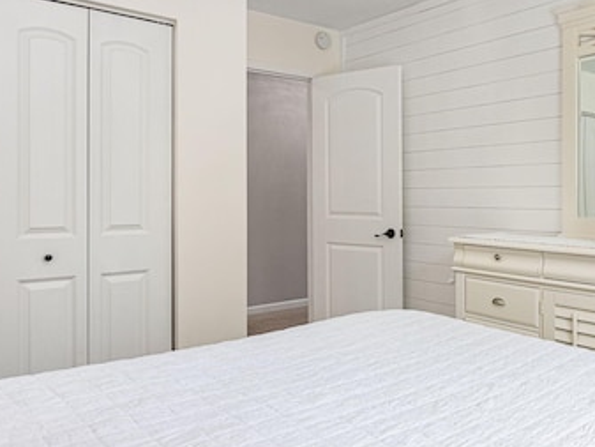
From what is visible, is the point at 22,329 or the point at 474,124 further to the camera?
the point at 474,124

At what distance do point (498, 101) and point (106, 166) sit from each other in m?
2.21

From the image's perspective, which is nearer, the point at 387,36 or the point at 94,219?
the point at 94,219

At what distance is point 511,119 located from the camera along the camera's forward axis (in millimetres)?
3126

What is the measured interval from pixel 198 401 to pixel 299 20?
136 inches

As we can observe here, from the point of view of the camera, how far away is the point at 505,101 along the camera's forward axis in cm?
315

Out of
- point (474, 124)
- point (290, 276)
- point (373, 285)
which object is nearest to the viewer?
point (474, 124)

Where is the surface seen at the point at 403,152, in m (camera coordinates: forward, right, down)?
(3.93, 0.78, -0.51)

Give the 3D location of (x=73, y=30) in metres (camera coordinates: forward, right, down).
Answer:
(2.84, -1.06, -0.94)

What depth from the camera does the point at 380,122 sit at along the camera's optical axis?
3887 mm

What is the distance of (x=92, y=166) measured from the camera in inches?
115

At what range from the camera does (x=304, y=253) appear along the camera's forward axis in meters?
6.13

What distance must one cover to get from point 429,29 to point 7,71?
2460 millimetres

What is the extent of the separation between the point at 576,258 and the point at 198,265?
6.47 ft

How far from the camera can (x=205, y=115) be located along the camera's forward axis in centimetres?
317

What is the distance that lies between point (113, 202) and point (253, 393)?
1.87 metres

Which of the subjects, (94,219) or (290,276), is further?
(290,276)

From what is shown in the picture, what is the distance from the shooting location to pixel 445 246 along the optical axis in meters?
3.65

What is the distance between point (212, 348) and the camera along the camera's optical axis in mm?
1814

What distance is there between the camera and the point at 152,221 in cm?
310

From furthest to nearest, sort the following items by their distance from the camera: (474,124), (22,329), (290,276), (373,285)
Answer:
(290,276), (373,285), (474,124), (22,329)

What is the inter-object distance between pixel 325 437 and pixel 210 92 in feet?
7.92

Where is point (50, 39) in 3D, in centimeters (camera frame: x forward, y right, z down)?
(280, -114, -88)
